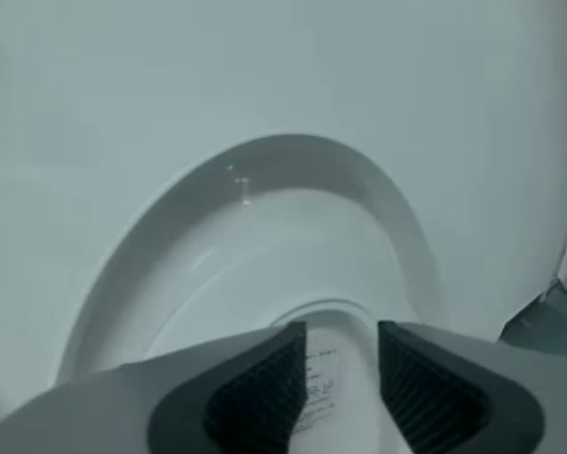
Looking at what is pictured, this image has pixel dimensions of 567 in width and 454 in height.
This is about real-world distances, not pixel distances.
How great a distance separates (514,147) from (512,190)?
14.9 centimetres

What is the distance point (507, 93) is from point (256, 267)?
0.823 m

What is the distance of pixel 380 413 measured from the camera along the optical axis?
0.292 m

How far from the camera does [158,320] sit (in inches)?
6.87

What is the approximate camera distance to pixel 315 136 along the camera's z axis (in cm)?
18.1

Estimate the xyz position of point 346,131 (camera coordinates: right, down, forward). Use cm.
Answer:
(8.8, -14.0, 36.9)

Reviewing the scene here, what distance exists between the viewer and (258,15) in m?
0.273

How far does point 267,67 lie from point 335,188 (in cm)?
18.7

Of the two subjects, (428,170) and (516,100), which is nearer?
(428,170)

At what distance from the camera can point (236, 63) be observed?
0.285 m

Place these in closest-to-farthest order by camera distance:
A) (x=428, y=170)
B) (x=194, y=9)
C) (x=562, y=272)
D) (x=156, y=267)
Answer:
(x=156, y=267), (x=194, y=9), (x=428, y=170), (x=562, y=272)

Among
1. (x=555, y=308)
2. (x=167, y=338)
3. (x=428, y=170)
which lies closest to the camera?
(x=167, y=338)

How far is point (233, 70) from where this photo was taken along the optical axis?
0.940 ft

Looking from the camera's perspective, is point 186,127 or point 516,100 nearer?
point 186,127

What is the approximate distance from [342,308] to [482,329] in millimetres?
1074

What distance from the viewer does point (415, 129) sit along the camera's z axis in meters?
0.426

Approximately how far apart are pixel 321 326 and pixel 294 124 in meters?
0.245

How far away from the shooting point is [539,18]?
528 millimetres

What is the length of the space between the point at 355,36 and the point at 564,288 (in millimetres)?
3060

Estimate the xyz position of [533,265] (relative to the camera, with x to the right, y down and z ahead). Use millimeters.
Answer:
(1260, 239, 1018)

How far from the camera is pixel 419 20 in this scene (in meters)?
0.356

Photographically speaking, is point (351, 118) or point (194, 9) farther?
point (351, 118)

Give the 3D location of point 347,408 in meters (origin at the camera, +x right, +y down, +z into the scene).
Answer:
(0.062, 0.203, 0.268)
